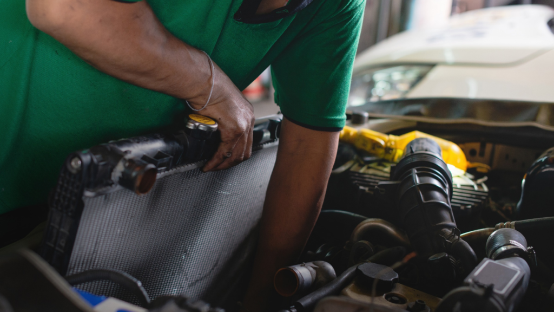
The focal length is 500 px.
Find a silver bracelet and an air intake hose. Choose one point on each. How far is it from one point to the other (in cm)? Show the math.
Silver bracelet: pixel (212, 82), depth ≈ 65.9 cm
Air intake hose: pixel (426, 205), depth ≈ 72.7 cm
Gap across the image ≈ 35.0 cm
Depth gap = 72.7 - 65.9 = 6.8 cm
Distance = sqrt(gap across the image^2 + depth gap^2) = sqrt(35.0^2 + 6.8^2) = 35.7 cm
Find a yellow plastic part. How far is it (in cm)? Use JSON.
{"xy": [398, 145], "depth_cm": 100.1}
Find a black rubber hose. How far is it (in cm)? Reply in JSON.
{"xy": [347, 278], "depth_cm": 66.2}
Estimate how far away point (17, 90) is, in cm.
65.4
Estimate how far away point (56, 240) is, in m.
0.550
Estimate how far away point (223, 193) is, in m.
0.792
